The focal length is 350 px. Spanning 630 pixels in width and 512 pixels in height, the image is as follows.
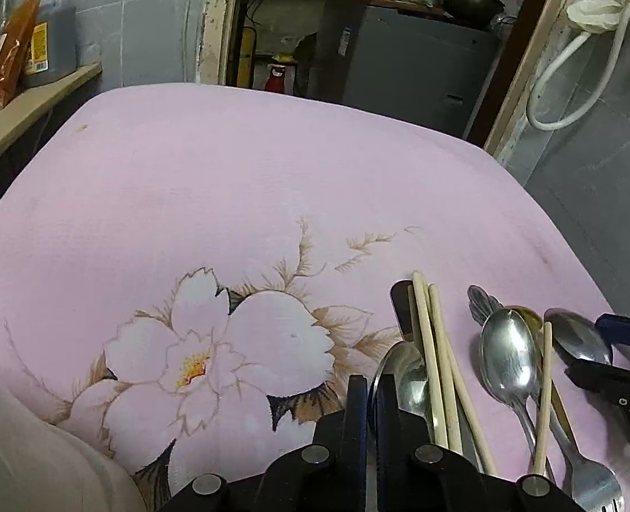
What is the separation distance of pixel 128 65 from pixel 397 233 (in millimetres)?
653

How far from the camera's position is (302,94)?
1.494 m

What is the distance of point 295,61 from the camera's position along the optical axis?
1.477 metres

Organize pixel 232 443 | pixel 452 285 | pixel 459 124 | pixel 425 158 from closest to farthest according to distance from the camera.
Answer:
pixel 232 443 < pixel 452 285 < pixel 425 158 < pixel 459 124

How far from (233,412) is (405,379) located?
0.069 meters

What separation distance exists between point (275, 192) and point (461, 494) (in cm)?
19.3

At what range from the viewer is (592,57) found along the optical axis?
0.534 meters

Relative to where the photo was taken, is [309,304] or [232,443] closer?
[232,443]

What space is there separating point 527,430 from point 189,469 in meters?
0.144

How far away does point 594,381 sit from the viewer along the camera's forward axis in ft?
0.417

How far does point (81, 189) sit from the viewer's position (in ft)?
0.648

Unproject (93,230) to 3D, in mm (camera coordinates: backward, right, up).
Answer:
(-175, -132, 19)

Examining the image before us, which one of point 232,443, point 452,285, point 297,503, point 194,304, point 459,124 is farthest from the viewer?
point 459,124

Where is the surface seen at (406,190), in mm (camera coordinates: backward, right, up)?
(-246, 66, 49)

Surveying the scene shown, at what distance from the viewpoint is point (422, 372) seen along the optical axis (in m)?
0.136

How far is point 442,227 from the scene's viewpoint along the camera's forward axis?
0.222 m

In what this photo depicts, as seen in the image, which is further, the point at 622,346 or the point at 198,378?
the point at 622,346

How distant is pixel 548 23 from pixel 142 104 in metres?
0.838

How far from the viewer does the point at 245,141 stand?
0.256 m

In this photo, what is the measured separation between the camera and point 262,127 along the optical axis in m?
0.277

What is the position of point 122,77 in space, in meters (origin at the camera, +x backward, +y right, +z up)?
(-0.549, -0.394, 0.362)

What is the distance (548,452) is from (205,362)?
0.159m
